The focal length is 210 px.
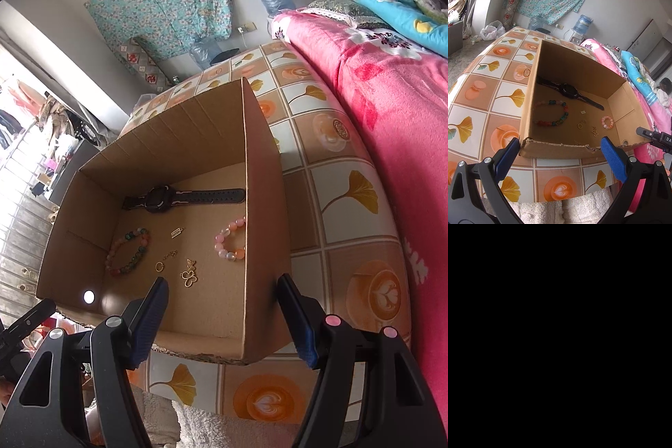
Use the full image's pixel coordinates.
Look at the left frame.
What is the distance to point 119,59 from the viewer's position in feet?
4.636

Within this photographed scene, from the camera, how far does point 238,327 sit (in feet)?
0.595

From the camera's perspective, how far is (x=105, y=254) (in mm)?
327

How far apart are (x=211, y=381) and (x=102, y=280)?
0.249 m

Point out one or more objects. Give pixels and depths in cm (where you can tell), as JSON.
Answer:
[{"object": "small pink bead bracelet", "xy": [228, 242]}, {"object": "tiny gold tag", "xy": [176, 232], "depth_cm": 27.3}, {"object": "gold ring", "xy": [158, 266]}, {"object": "gold butterfly charm", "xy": [190, 275], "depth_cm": 23.2}, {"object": "table", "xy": [354, 213], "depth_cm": 17.5}, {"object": "open cardboard box", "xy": [264, 192], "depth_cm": 13.5}]

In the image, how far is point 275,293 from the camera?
122 mm

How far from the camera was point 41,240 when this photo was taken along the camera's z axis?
178.6 cm

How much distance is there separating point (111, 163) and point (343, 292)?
34.0 centimetres

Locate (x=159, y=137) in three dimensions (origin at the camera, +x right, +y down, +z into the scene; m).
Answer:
(-0.081, -0.110, 0.244)

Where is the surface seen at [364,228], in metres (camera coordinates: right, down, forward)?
(0.130, 0.004, 0.165)

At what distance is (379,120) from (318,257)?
19.9cm

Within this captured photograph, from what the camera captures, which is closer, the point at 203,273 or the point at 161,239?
the point at 203,273

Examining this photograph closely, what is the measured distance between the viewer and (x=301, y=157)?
0.753 feet

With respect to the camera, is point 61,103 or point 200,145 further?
point 61,103

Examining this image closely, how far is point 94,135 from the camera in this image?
1.664 metres

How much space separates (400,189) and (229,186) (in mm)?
210

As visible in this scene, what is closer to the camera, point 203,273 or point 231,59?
point 203,273

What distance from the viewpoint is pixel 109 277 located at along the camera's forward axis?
0.993 feet
